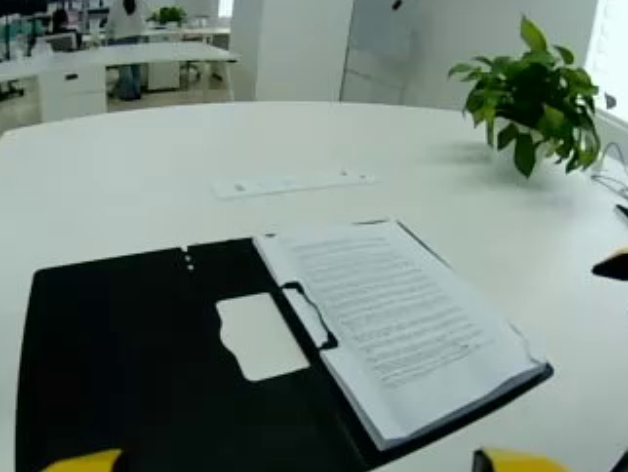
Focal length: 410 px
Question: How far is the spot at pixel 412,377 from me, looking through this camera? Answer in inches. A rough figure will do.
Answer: Somewhere near 13 inches.

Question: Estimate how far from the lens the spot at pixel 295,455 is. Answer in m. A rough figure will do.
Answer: Around 0.27 metres.

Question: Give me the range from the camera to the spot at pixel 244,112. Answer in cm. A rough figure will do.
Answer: Somewhere near 108 centimetres.

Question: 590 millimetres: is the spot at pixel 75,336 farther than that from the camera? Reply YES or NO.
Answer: NO.

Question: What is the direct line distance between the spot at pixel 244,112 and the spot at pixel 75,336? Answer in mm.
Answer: Straight line: 861 millimetres.

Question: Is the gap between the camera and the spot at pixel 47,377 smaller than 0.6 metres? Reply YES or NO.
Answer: YES.

